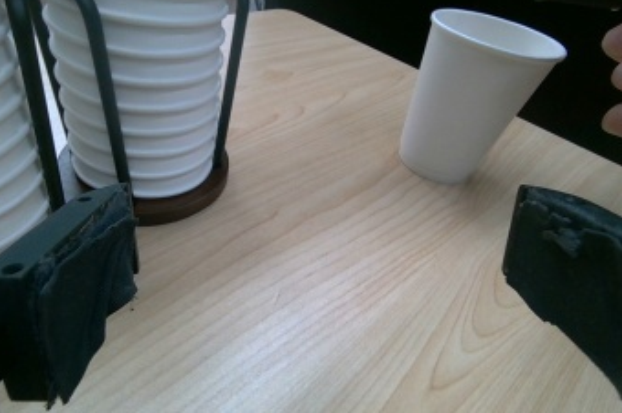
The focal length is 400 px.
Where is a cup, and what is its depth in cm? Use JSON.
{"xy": [489, 61], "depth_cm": 24.4}
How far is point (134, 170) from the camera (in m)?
0.22
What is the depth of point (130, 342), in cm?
17.7
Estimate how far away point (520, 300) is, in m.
0.23
